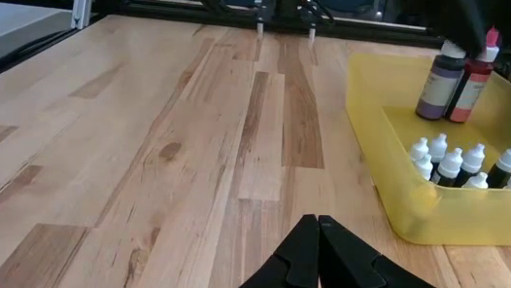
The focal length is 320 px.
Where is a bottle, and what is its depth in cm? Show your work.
Location: (450, 61)
Opposite edges: (428, 76), (454, 86)
Apparent size = sqrt((454 - 428)^2 + (86 - 76)^2) = 28 px
Actual size: about 3.4 cm
Distance from the camera = focal length * actual size / apparent size = 320 * 3.4 / 28 = 38.9 cm
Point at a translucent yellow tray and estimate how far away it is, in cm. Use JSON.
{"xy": [438, 215], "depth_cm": 22.6}
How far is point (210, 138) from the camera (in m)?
0.336
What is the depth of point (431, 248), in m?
0.248
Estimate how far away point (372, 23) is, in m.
0.700
